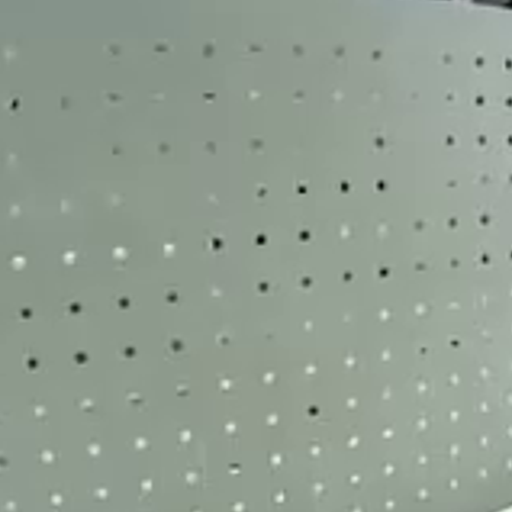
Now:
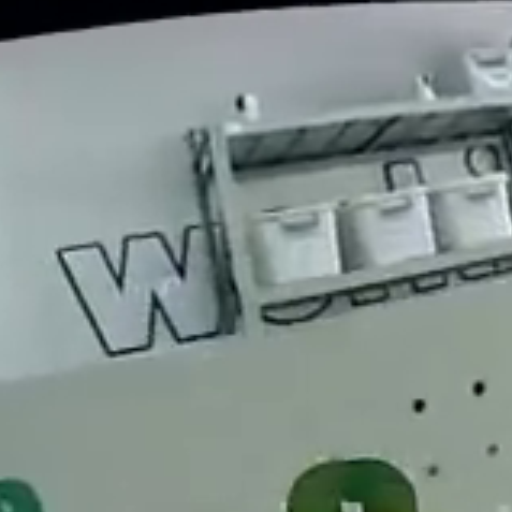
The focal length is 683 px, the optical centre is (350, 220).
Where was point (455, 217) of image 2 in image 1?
hidden
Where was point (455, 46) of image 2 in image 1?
out of view
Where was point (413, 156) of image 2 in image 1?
hidden
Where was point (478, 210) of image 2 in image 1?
hidden
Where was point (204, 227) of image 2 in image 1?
hidden
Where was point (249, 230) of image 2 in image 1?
hidden
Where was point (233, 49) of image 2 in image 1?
out of view
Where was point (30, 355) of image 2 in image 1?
out of view
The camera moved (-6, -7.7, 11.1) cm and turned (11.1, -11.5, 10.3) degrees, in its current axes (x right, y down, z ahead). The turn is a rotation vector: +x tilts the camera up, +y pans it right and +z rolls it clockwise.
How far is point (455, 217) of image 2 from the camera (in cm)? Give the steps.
In image 1: hidden, so can't triangulate
Depth ≈ 242.9 cm
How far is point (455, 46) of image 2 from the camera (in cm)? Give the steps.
In image 1: out of view, so can't triangulate
Depth ≈ 328.3 cm
